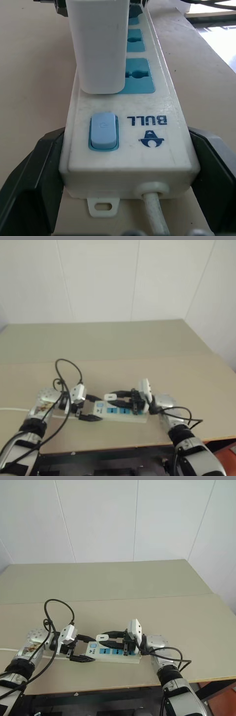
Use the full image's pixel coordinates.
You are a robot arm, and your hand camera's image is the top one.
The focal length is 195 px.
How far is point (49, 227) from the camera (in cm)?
6.9
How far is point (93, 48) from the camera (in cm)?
8.4
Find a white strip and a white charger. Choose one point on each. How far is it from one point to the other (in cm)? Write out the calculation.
White strip: pixel (130, 147), depth ≈ 8.4 cm
White charger: pixel (97, 44), depth ≈ 8.2 cm
Gap in the image plane ≈ 4.6 cm
Depth gap = 8.4 - 8.2 = 0.2 cm
Straight-line distance = √(gap in the image plane² + depth gap²) = √(4.6² + 0.2²) = 4.6 cm
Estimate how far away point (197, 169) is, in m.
0.07
